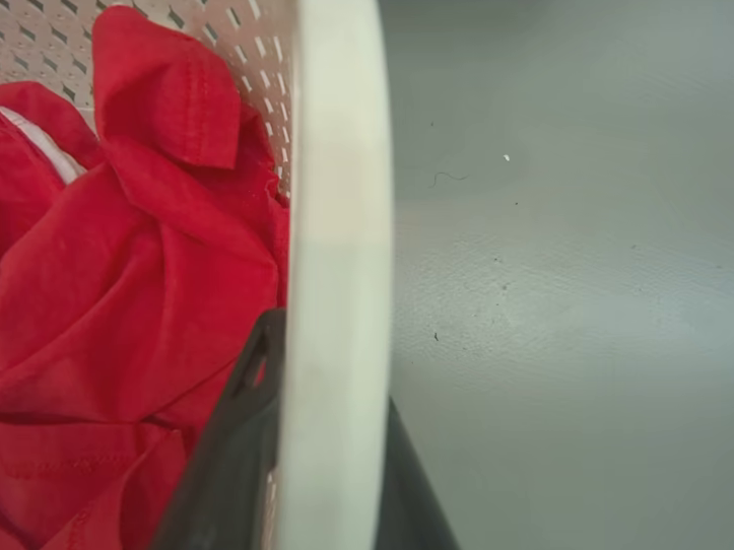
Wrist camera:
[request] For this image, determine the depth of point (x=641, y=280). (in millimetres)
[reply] 203 mm
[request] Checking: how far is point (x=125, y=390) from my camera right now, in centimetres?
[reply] 14.9 cm
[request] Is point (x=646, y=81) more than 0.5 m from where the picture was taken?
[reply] no
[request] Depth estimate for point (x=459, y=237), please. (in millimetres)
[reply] 208 mm
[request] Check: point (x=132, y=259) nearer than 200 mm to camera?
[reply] yes
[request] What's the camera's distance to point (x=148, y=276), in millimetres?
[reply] 157 mm
